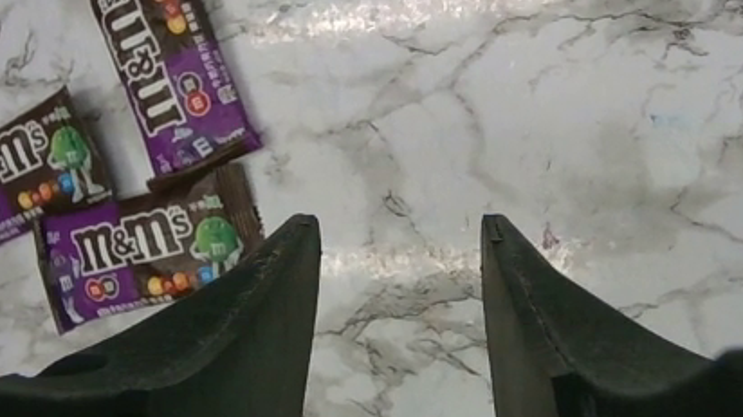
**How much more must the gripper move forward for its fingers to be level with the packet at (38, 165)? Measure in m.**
I'd say 0.15 m.

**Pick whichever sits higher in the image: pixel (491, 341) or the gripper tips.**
The gripper tips are higher in the image.

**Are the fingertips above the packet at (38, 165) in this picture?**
No.

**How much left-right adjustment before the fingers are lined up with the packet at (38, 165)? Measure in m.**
Roughly 0.20 m to the left for the packet at (38, 165).

